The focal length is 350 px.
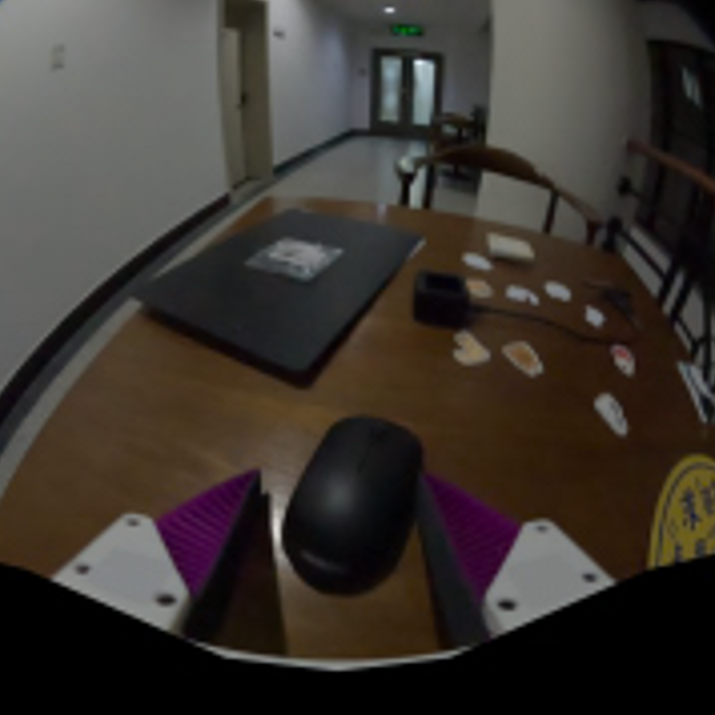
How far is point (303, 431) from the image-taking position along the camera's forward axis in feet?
0.760

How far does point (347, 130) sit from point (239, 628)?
7.117m

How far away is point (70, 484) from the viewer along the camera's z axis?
0.572 feet

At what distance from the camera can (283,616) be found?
0.141 meters

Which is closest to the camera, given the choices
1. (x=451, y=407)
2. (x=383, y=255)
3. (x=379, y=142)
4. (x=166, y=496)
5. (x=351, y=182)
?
(x=166, y=496)

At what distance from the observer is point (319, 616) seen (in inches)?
5.64

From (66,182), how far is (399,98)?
620.9 cm

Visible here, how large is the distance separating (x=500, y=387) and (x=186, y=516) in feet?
0.792

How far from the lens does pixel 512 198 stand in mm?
1449

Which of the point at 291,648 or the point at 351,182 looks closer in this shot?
the point at 291,648

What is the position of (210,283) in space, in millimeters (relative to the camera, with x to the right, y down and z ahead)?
(-153, -78, 341)

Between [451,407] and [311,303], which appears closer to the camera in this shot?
[451,407]

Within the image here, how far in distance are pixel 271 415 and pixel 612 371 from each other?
1.074 feet

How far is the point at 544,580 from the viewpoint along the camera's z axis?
0.241 feet

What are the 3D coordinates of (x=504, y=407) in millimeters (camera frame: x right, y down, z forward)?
(114, 39, 254)

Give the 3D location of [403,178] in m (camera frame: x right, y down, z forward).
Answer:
(0.126, -0.465, 0.830)

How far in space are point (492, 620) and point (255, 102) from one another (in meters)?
3.890

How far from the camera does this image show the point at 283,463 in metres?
0.213

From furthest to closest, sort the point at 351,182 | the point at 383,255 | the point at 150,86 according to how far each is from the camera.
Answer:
the point at 351,182
the point at 150,86
the point at 383,255

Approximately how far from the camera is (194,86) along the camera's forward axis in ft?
5.526

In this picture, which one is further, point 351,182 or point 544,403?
point 351,182

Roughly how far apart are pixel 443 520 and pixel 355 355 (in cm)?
18.2

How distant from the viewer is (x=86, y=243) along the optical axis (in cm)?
135.4
